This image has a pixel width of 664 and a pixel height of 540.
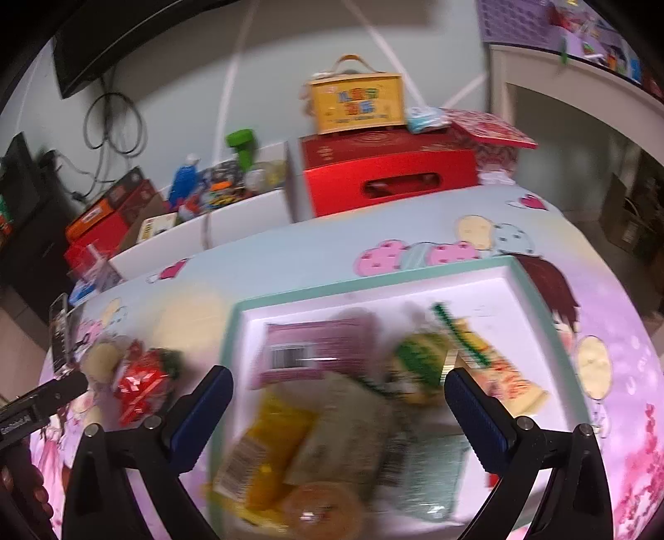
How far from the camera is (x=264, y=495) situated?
0.115 meters

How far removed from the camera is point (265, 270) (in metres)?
0.312

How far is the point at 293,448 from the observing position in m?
0.136

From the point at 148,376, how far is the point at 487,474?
275mm

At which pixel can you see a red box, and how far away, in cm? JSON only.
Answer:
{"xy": [390, 179], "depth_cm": 40.8}

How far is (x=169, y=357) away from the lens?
0.226 metres

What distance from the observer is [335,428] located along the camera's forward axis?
14.5cm

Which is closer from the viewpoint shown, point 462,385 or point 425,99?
point 462,385

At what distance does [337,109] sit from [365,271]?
1.320ft

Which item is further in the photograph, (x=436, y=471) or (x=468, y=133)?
(x=468, y=133)

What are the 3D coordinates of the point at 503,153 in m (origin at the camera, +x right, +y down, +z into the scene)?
(0.398, -0.333, 0.443)

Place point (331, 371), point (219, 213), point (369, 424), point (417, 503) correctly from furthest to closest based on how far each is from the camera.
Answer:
point (219, 213)
point (331, 371)
point (369, 424)
point (417, 503)

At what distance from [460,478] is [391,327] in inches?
5.63

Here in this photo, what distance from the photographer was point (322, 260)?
306 mm

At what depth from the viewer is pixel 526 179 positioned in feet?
2.356

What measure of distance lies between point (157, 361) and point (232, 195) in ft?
1.423

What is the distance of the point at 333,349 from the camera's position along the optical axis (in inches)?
7.24

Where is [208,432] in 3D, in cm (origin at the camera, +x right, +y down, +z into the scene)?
(-4.7, 5.1, 7.6)

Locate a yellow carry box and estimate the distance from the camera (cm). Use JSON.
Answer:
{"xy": [357, 104], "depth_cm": 43.6}
